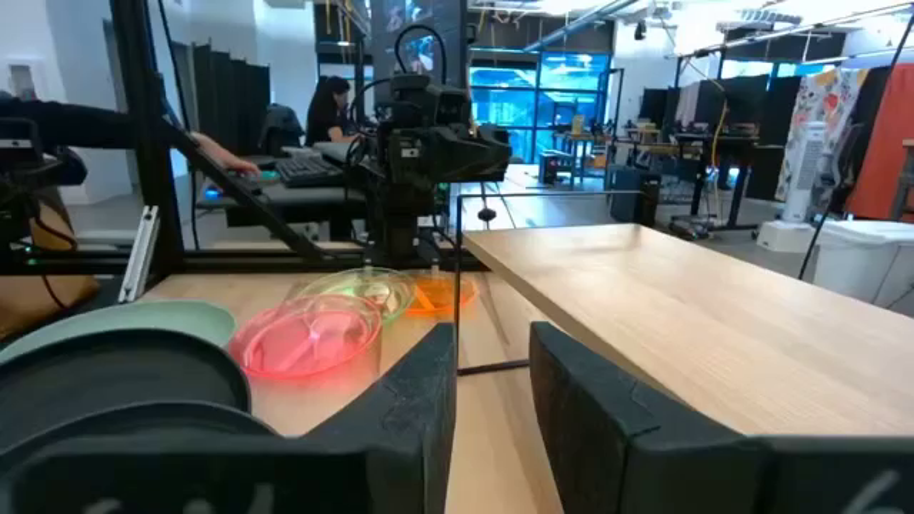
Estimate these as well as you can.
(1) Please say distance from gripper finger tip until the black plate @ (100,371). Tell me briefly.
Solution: 15.5 inches away.
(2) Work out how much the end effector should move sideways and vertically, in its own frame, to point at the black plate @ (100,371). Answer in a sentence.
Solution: It's 11.5 inches to the left and 6.2 inches down in the gripper's frame.
